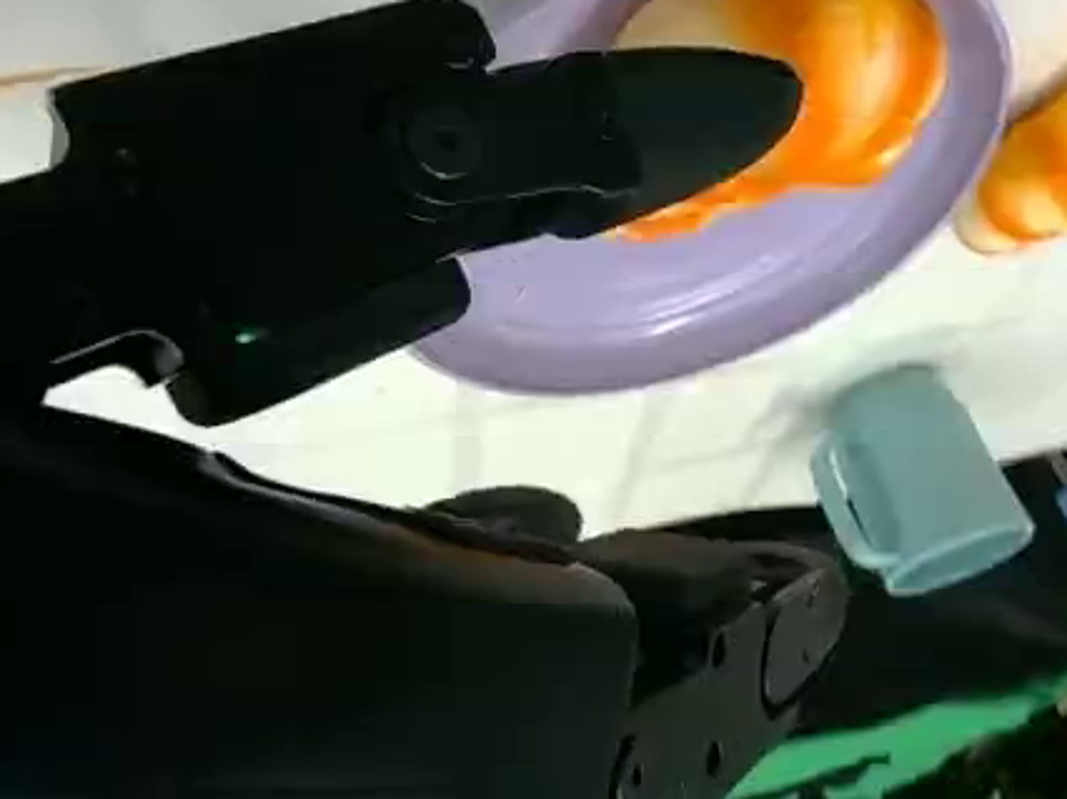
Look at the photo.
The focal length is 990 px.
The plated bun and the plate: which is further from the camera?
the plate
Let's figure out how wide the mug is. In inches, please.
approximately 3.4 inches
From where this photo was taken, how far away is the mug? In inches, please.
approximately 18.3 inches
